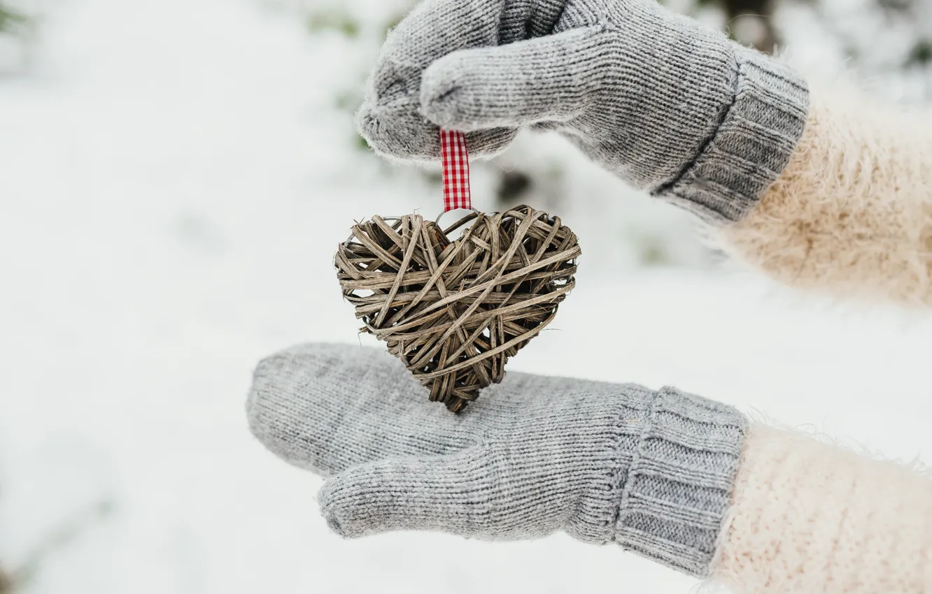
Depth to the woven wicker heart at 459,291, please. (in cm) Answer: Its depth is about 45.9 cm.
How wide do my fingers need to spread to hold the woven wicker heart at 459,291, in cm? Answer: I'd put it at 11.4 cm.
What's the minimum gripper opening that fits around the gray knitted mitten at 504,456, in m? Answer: Best guess: 0.085 m.
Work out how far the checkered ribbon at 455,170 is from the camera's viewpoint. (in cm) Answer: I'd estimate 46.9 cm.
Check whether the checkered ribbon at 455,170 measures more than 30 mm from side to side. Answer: no
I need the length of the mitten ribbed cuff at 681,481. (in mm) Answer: I make the mitten ribbed cuff at 681,481 about 84 mm.
